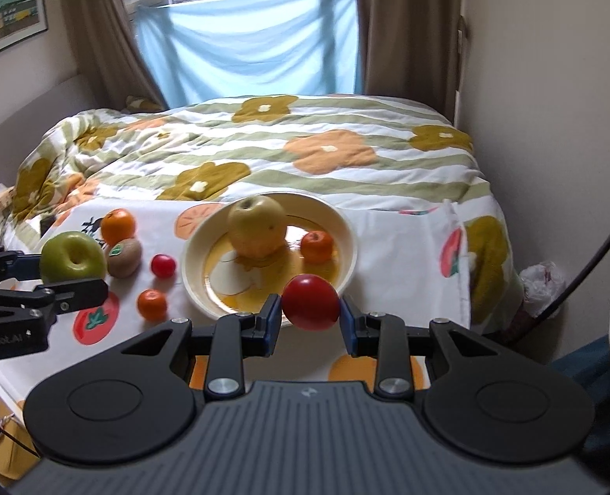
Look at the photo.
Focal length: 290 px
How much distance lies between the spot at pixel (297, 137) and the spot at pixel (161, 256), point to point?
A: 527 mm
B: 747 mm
B
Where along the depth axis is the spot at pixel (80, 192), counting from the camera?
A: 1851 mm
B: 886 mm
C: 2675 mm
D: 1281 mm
B
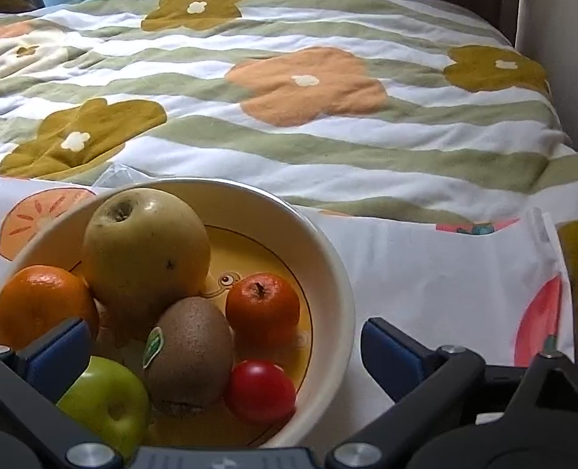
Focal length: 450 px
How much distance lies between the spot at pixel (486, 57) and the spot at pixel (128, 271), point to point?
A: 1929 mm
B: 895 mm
B
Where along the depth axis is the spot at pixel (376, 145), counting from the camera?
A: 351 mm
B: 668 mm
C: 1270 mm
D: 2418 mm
B
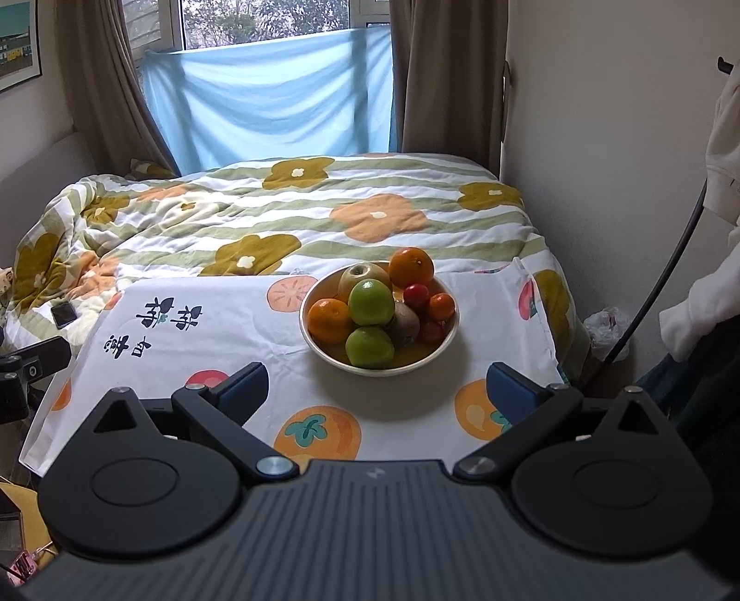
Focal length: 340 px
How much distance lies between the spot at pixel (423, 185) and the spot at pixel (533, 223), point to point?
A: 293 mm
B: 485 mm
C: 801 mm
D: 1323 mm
B
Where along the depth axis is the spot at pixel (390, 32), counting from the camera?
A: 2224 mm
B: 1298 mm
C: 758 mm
B
